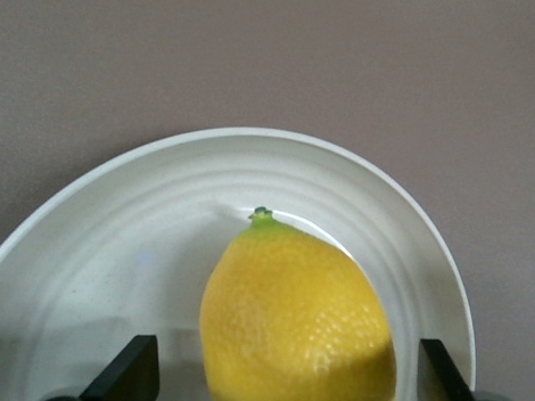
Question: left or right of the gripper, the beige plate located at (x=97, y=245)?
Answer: Left.

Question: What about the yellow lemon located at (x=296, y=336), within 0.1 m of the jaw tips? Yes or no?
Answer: Yes.

